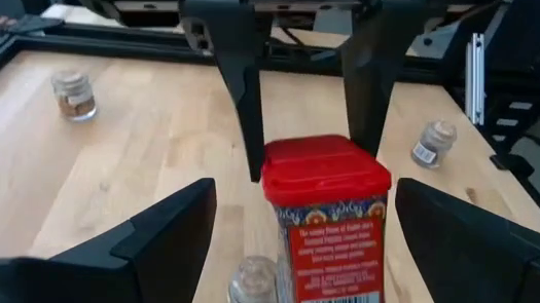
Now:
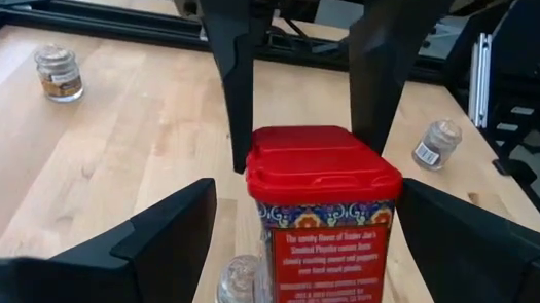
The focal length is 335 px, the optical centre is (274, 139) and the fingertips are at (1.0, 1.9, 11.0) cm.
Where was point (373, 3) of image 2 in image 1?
[359, 27]
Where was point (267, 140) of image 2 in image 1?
[278, 152]
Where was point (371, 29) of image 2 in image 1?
[359, 47]
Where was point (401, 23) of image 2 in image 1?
[383, 43]
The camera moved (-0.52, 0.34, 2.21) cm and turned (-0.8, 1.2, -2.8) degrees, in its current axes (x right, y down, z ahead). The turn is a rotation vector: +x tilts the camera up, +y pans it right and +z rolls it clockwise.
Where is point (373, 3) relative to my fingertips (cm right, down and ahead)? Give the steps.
Same point in image 1: (359, 27)
Lens distortion: small
Corrected for the turn = (359, 27) rotated by (0.8, -1.2, 2.8) degrees = (357, 27)
Parallax in y = 27 - 3 = 24 px
Pixels from centre = 27 - 139 = -112 px
Depth = (focal length * move down - pixels from centre * move ahead) / parallax = (335 * 0.34 - (-112) * 2.21) / 24 = (113.9 - (-247.52)) / 24 = 361.42 / 24 = 15.1 cm
Right of the camera = (x - centre x) * depth / focal length = (373 - 274) * 15.1 / 335 = 4.5 cm
Down from the camera = (y - centre y) * depth / focal length = (3 - 139) * 15.1 / 335 = -6.1 cm
From the fingertips = (right, down, depth) - fingertips = (4.5, -6.1, 15.1) - (1.0, 1.9, 11.0) = (3.5, -8.0, 4.1) cm
Would the fingertips close on that exact spot? no
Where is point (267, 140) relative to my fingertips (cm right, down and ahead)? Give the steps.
Same point in image 1: (278, 152)
Lens distortion: small
Corrected for the turn = (278, 152) rotated by (0.8, -1.2, 2.8) degrees = (270, 147)
Parallax in y = 147 - 140 = 7 px, too small to triangulate
Depth: about 12.7 cm
Right of the camera = (x - centre x) * depth / focal length = (267 - 274) * 12.7 / 335 = -0.3 cm
Down from the camera = (y - centre y) * depth / focal length = (140 - 139) * 12.7 / 335 = 0.0 cm
From the fingertips = (right, down, depth) - fingertips = (-0.3, 0.0, 12.7) - (1.0, 1.9, 11.0) = (-1.3, -1.9, 1.7) cm
Would the fingertips close on that exact spot? no
